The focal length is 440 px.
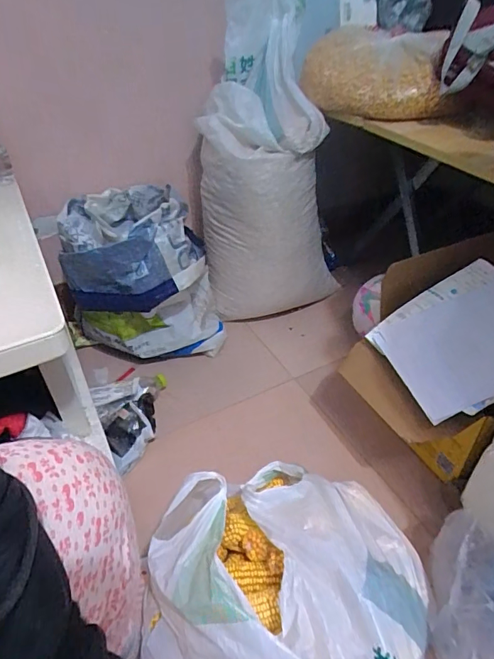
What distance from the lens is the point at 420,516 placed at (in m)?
0.832

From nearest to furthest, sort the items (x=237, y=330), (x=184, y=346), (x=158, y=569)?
(x=158, y=569) < (x=184, y=346) < (x=237, y=330)

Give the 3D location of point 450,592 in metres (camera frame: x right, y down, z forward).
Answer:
(0.265, 0.342, 0.572)

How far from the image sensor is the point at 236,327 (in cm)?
122.3

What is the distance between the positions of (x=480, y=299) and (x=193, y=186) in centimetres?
83.6

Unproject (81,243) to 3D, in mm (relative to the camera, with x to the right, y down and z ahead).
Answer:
(-339, -177, 900)

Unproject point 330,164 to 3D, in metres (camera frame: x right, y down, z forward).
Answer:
(0.216, -0.427, 1.138)

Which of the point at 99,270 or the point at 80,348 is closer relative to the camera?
the point at 99,270

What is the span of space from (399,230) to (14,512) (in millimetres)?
1191

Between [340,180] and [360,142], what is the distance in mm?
147

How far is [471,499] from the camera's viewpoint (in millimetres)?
629

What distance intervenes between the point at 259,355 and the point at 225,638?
0.713 meters

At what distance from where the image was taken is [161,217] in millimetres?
894

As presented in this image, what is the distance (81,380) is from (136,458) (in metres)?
0.196

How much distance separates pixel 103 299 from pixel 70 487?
27.04 inches

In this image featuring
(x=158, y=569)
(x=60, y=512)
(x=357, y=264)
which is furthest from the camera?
(x=357, y=264)

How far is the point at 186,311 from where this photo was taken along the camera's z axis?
1.084m

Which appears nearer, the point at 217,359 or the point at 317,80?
the point at 317,80

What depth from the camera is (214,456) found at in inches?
36.54

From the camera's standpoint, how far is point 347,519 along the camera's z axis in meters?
0.628

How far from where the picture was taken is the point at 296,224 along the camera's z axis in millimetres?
1028

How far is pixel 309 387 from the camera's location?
105.4 centimetres

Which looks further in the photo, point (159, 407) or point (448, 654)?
point (159, 407)
